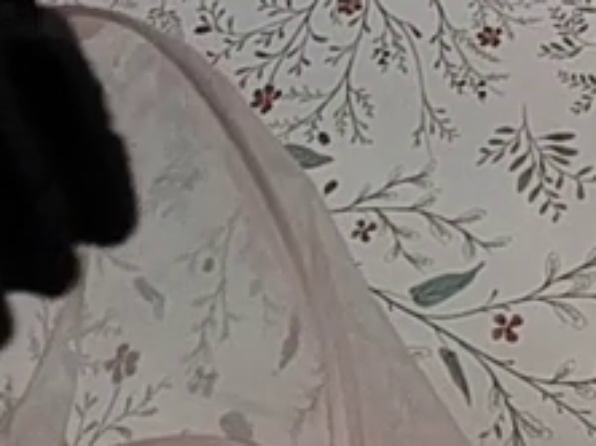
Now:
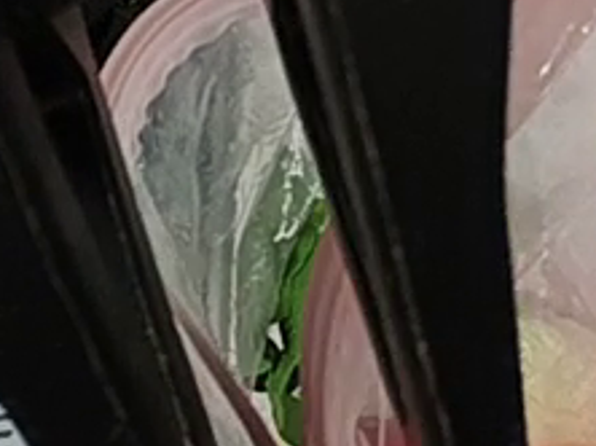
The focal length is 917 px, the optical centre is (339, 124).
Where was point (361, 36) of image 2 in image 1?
moved
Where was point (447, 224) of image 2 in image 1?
moved
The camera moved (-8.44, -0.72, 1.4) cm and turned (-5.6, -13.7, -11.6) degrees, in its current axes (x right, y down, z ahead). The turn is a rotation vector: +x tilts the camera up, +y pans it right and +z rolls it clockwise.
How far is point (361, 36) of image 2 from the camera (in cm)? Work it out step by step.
In image 1: it moved, so can't triangulate
Estimated depth: about 5.6 cm
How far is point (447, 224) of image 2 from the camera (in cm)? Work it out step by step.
In image 1: it moved, so can't triangulate
Estimated depth: about 5.9 cm
